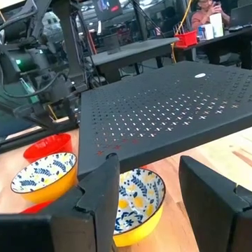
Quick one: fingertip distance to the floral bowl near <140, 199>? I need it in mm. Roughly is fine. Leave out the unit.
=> 236
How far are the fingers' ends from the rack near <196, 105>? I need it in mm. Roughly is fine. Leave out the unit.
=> 147
